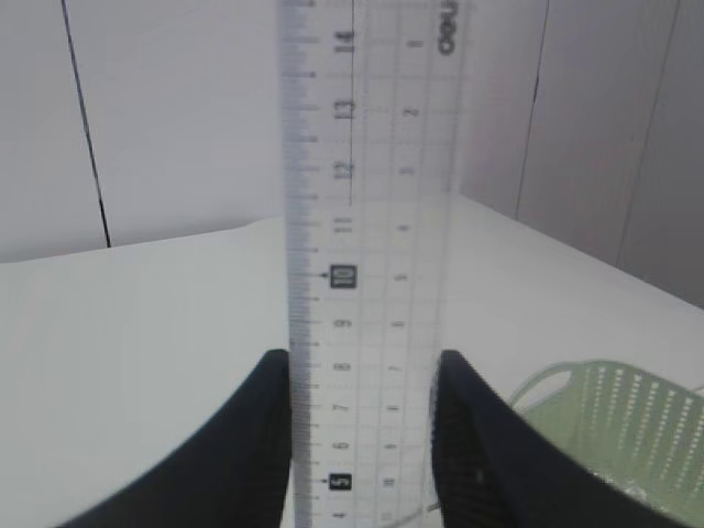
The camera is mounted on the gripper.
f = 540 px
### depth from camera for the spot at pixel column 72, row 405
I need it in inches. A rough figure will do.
19 inches.

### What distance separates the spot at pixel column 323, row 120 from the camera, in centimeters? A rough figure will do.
9 centimeters.

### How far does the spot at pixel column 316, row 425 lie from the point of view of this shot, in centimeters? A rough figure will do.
12 centimeters.

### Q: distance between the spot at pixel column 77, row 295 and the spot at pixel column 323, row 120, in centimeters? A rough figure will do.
66 centimeters.

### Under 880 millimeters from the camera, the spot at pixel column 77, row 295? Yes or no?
Yes.

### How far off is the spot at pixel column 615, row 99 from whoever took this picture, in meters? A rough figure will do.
1.12 meters.

